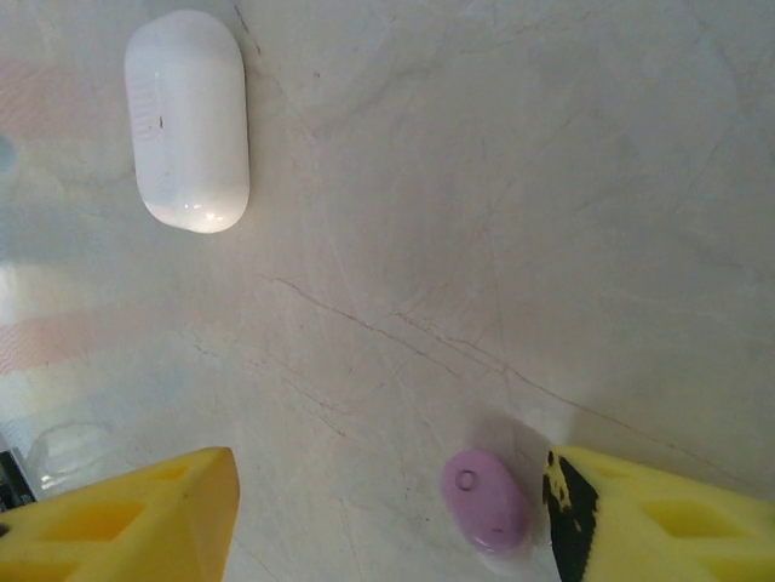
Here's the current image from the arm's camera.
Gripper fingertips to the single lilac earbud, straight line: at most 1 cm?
No
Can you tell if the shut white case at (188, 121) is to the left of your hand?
Yes
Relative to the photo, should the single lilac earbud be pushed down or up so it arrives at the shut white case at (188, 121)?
Up
